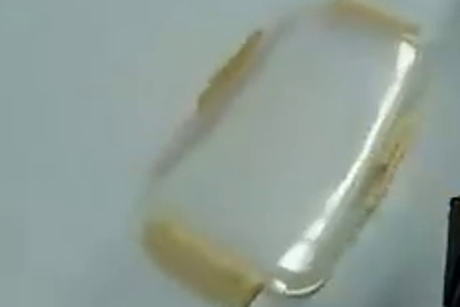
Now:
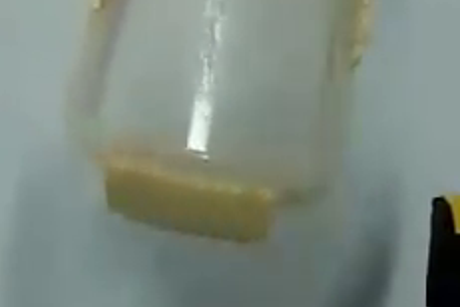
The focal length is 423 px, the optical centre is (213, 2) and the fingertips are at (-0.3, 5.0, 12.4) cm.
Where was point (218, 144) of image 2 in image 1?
[236, 231]
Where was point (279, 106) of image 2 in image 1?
[298, 213]
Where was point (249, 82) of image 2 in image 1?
[280, 198]
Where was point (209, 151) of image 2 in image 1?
[227, 235]
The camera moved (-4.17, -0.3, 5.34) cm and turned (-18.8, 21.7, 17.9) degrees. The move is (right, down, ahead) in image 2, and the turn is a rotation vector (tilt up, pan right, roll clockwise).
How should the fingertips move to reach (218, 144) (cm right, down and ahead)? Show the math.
Same point in image 1: (236, 231)
Lens distortion: too large to triangulate
Estimated depth ≈ 16.0 cm
Right of the camera ≈ 0.2 cm
Down from the camera ≈ 5.6 cm
Offset = (right, down, depth) - fingertips = (0.2, 5.6, 16.0) - (-0.3, 5.0, 12.4) = (0.5, 0.6, 3.6) cm
Would closing now pinch that exact spot? no
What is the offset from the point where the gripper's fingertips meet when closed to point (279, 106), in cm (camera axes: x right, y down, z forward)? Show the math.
Same point in image 1: (298, 213)
Lens distortion: too large to triangulate
Estimated depth ≈ 16.7 cm
Right of the camera = (x - centre x) × depth / focal length = (279 - 213) × 16.7 / 423 = 2.6 cm
Down from the camera = (y - centre y) × depth / focal length = (106 - 2) × 16.7 / 423 = 4.1 cm
Offset = (right, down, depth) - fingertips = (2.6, 4.1, 16.7) - (-0.3, 5.0, 12.4) = (2.9, -0.9, 4.3) cm
Would closing now pinch that exact spot? no
